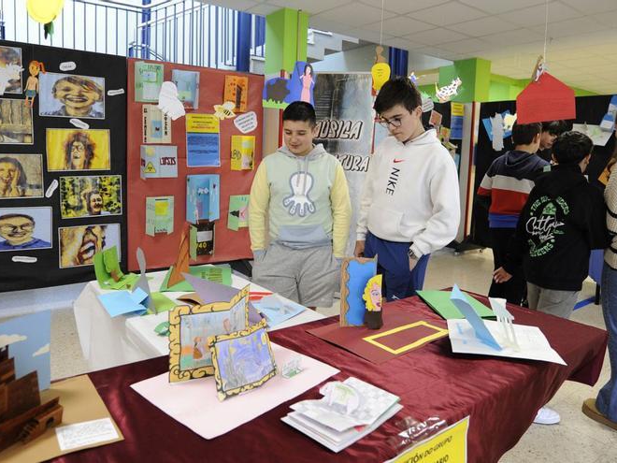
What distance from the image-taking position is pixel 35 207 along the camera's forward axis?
331 centimetres

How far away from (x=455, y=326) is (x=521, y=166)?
2049 mm

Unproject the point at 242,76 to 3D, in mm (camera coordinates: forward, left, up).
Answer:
(4062, 546, 1278)

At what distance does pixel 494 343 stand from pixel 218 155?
3.08m

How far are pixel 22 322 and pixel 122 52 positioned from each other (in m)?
6.56

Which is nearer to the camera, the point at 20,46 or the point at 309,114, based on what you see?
the point at 309,114

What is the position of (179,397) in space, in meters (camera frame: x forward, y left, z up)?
(1.01, 0.27, -0.35)

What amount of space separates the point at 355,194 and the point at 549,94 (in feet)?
5.78

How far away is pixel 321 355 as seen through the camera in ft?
4.19

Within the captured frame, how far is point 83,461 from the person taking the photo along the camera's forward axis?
795 mm

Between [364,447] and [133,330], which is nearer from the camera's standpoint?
[364,447]

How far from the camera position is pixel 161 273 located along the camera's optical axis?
2204 mm

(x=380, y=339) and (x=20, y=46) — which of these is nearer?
(x=380, y=339)

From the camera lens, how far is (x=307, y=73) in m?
3.86

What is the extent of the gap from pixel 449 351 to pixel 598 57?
29.3ft

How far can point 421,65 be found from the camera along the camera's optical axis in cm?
906

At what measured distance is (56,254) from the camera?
345cm

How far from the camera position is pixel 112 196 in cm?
362

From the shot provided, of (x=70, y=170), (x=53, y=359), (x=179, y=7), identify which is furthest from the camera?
(x=179, y=7)

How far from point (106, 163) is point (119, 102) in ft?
1.51

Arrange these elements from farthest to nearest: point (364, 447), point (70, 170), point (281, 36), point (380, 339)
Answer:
1. point (281, 36)
2. point (70, 170)
3. point (380, 339)
4. point (364, 447)

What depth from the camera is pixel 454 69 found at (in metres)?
8.59

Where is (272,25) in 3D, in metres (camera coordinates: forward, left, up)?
(5.75, 0.42, 2.38)
